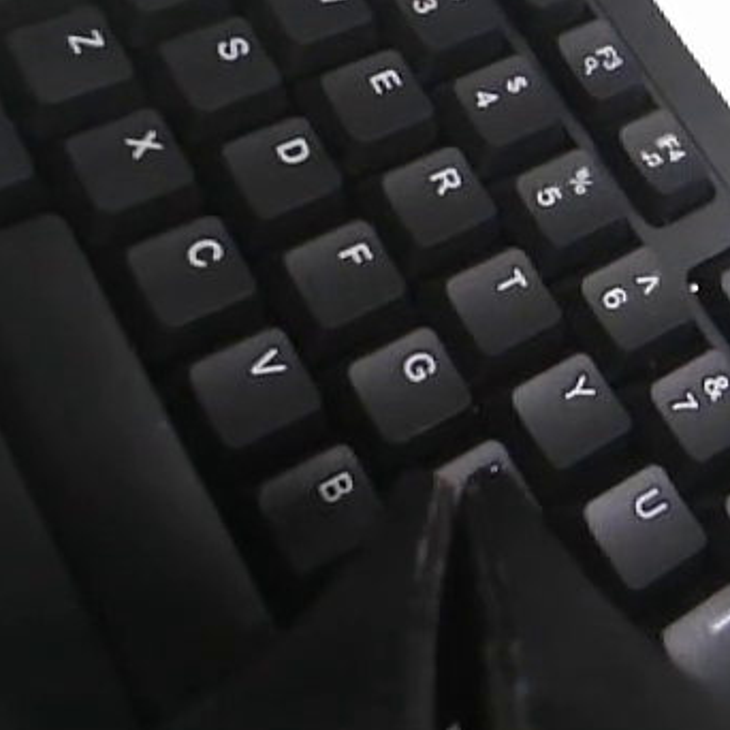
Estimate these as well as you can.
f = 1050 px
How far would the fingers have to move in a straight line to touch the keyboard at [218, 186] (inches)? Round it. Use a full sentence. -> Measured from the fingertips, the keyboard is 3 inches away.
